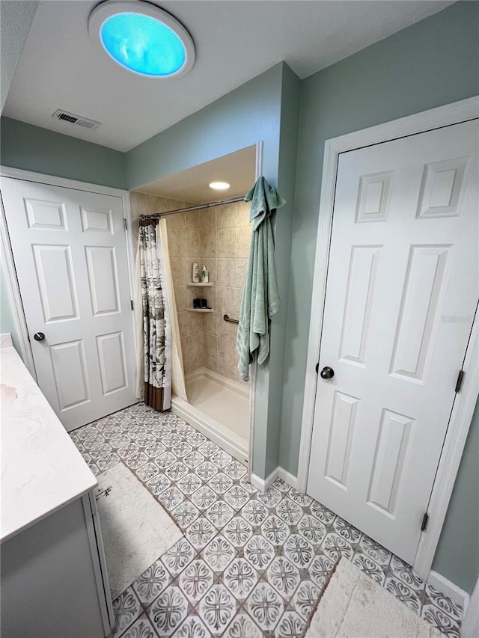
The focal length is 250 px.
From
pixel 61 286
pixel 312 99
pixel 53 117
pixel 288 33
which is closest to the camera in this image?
pixel 288 33

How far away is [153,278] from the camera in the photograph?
7.70 ft

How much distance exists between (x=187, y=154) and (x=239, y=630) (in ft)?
8.25

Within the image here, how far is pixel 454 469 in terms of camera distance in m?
1.11

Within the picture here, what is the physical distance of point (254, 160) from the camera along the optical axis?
1.55 m

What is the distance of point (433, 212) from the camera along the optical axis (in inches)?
41.2

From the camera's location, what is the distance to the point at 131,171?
221cm

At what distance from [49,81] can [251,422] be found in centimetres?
223

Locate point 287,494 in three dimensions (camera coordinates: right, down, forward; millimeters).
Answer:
(325, 1184, 1713)

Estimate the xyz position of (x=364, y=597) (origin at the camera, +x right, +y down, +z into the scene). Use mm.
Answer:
(588, 1309, 1192)

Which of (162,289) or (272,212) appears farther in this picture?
(162,289)

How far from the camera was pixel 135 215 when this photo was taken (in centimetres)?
239

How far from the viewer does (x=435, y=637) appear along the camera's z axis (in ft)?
3.51

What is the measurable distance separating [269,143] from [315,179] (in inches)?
11.7

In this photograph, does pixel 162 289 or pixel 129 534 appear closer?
pixel 129 534

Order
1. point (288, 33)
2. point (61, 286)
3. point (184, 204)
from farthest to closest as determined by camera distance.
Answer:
1. point (184, 204)
2. point (61, 286)
3. point (288, 33)

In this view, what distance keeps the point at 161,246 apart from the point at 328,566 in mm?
2444

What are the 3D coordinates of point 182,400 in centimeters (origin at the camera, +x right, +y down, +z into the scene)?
(-58, 82, 257)

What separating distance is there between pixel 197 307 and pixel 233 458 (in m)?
1.73

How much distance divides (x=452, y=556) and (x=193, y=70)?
2599 millimetres

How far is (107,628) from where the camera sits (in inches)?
40.1

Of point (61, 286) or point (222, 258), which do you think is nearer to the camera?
point (61, 286)

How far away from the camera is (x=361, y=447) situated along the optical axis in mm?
1399
